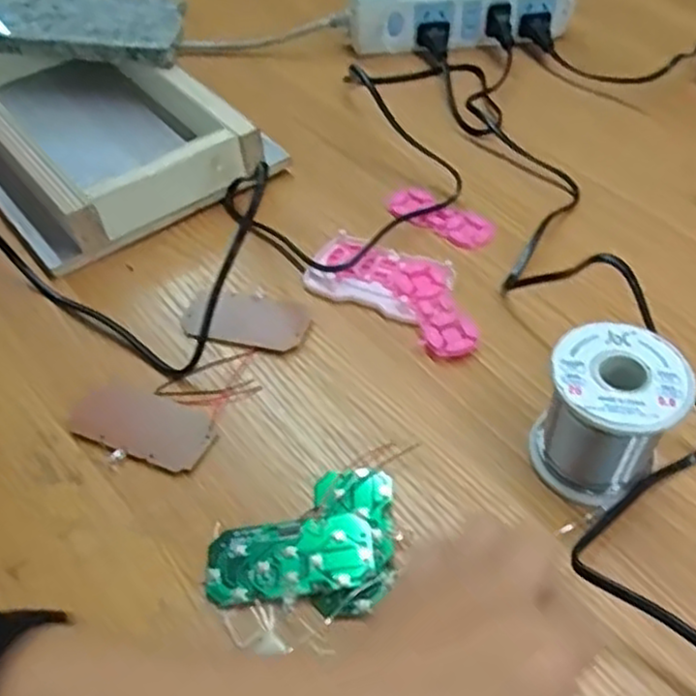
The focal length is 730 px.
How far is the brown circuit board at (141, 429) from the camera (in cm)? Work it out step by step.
Opposite edges: (77, 402), (206, 451)
Real size ~ 7.2 cm
Size in the image = sqrt((206 - 77)**2 + (451 - 402)**2) = 138 px
Depth = focal length * real size / size in the image = 730 * 7.2 / 138 = 38.1 cm
